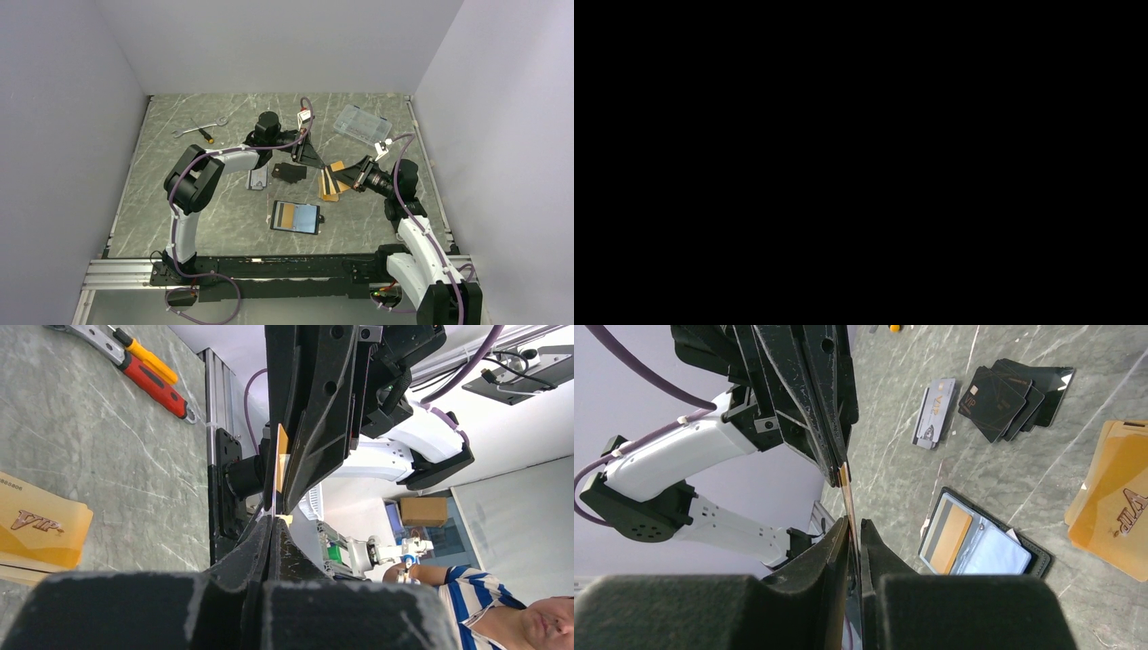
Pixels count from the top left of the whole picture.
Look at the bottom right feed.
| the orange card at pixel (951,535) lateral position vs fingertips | right 10.6 centimeters |
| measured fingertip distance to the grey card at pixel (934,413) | 30.5 centimeters |
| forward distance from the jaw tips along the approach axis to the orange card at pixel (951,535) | 9.8 centimeters |
